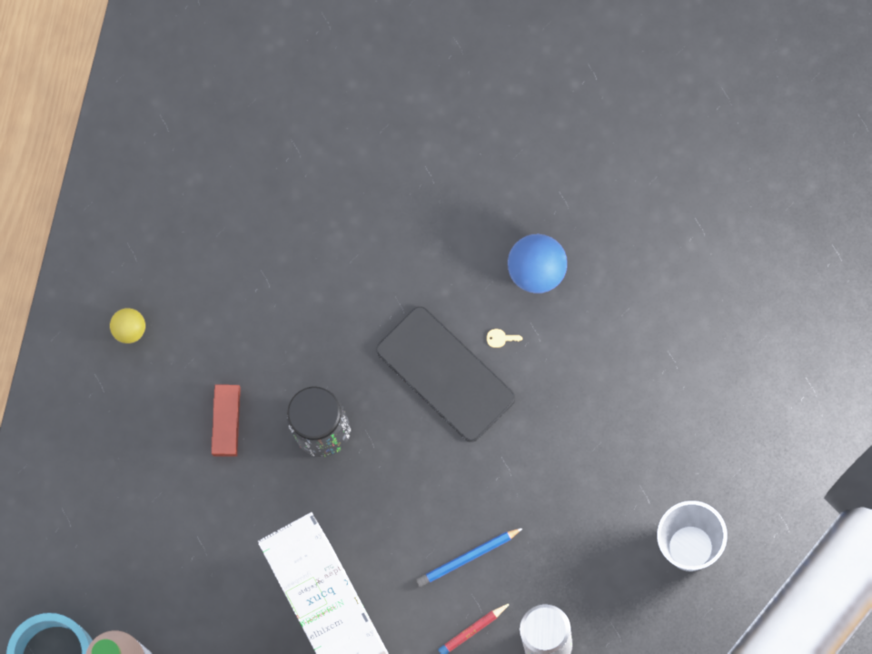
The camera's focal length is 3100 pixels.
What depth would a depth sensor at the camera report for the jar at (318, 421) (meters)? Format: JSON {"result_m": 3.39}
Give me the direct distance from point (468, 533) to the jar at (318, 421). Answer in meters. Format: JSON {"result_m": 0.22}
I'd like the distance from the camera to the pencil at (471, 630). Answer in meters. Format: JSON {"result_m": 3.42}
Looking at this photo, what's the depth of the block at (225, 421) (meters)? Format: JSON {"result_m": 3.49}
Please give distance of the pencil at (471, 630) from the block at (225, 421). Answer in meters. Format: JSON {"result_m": 0.37}
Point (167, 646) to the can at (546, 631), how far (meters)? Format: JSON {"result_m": 0.45}
